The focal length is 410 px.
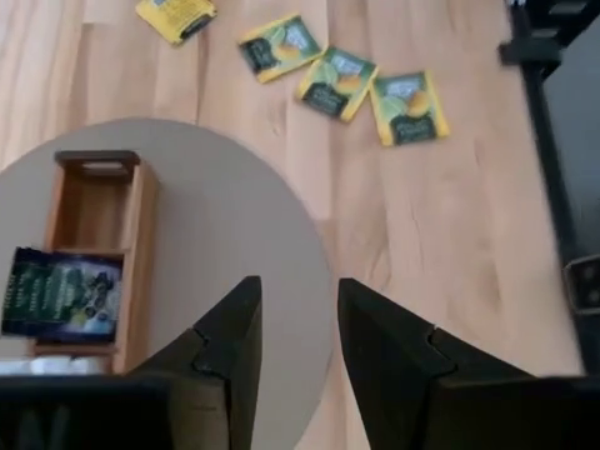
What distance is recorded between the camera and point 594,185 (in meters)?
1.316

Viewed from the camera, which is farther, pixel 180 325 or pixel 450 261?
pixel 450 261

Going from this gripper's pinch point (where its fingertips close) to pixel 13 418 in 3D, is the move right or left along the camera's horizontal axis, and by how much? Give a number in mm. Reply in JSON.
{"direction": "left", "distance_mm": 26}

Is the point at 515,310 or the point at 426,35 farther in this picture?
the point at 426,35

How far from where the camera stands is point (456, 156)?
0.408m

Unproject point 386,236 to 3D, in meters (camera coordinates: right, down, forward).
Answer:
(0.079, 0.011, 0.381)

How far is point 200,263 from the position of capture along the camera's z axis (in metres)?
0.365

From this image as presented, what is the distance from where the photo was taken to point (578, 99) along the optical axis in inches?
55.47

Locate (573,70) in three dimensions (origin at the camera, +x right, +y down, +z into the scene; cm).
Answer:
(91.7, -52.1, 144.5)

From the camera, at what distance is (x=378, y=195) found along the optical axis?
39.3 cm

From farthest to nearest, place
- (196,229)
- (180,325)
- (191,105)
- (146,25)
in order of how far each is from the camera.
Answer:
1. (146,25)
2. (191,105)
3. (196,229)
4. (180,325)

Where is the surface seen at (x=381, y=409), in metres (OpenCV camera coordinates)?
(0.016, 0.035, 0.079)

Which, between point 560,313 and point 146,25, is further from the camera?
point 146,25

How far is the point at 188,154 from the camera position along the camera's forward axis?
1.301 ft

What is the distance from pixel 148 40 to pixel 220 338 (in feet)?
1.503

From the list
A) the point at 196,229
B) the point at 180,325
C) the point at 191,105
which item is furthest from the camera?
the point at 191,105

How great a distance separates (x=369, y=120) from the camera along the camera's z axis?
1.368ft

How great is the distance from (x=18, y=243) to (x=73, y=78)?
188 millimetres

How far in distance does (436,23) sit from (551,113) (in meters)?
0.152

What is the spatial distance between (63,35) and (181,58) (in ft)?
0.472

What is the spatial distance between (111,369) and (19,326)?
0.240 ft

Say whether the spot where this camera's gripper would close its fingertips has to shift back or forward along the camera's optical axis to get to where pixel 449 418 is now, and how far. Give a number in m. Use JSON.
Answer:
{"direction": "back", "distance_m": 0.054}

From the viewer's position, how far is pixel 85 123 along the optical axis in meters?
0.405

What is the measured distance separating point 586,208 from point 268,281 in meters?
1.291

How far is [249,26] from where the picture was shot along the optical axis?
0.446 meters

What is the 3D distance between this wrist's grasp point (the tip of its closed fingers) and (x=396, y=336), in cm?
4.1

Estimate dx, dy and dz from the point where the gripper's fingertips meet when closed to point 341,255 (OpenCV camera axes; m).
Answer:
(0.037, 0.008, 0.264)
